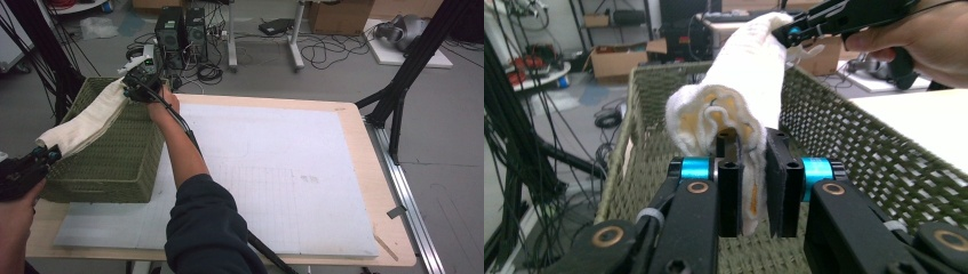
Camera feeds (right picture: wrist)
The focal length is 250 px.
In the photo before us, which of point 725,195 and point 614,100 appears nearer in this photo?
point 725,195

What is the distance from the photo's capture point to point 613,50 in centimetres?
242.2

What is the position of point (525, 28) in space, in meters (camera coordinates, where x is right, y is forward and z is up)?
(-2.013, 2.467, 1.094)

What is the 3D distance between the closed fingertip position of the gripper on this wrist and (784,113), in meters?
0.35

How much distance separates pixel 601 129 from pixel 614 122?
103 millimetres

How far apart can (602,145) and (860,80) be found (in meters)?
2.32

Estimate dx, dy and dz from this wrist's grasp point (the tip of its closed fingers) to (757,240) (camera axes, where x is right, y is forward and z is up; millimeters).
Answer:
(24, 153, -104)

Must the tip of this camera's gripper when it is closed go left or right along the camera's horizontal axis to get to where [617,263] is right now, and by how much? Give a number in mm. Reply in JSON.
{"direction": "left", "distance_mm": 31}

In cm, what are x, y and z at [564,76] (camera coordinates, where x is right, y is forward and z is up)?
(-157.4, 239.3, 58.3)

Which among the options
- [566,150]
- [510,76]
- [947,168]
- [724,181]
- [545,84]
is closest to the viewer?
[724,181]

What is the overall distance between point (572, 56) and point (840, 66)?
2884 millimetres

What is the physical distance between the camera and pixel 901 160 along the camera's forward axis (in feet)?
0.73

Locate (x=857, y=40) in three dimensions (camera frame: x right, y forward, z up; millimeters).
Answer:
(132, 247, 97)

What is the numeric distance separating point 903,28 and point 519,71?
278.3cm

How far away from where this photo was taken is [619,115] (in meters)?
1.86

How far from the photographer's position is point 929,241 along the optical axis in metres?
0.05

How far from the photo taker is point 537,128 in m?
1.76

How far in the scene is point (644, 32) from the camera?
2.83 meters

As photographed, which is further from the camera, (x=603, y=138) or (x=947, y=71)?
(x=603, y=138)

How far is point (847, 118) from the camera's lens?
286mm

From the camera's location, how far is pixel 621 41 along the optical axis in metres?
2.81

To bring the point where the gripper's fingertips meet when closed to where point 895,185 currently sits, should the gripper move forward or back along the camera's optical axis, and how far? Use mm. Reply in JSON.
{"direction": "forward", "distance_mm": 120}

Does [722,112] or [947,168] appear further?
[947,168]

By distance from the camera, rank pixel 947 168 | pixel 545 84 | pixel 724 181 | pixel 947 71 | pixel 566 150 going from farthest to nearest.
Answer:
pixel 545 84 > pixel 566 150 > pixel 947 71 > pixel 947 168 > pixel 724 181

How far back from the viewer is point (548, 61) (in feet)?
7.57

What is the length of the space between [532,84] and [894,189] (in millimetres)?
2705

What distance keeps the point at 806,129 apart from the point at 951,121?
13.82 inches
